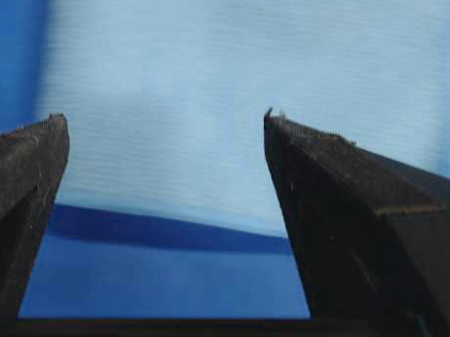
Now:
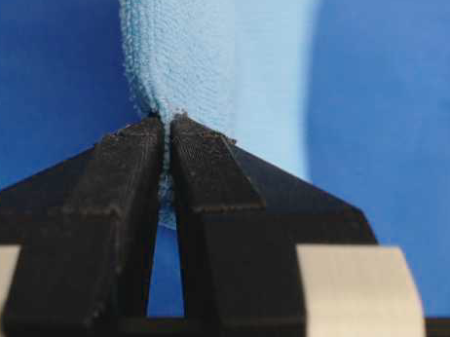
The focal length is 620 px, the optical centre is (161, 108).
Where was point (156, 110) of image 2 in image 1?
moved
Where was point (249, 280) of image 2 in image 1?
on the gripper
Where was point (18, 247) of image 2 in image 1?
on the gripper
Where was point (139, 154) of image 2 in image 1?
on the gripper
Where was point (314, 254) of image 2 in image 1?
on the gripper
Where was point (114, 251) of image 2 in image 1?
on the gripper
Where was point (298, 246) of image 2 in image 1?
on the gripper
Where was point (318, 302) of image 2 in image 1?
on the gripper
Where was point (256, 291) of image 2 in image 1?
on the gripper
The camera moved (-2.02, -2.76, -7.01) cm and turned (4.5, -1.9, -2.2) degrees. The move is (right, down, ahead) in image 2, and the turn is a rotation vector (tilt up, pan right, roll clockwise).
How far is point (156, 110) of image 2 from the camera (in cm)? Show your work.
Match in image 1: it moved, so can't triangulate
Depth ≈ 16.5 cm
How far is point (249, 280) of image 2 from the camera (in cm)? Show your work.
Match in image 1: it moves with the camera, so can't triangulate
Depth ≈ 7.7 cm
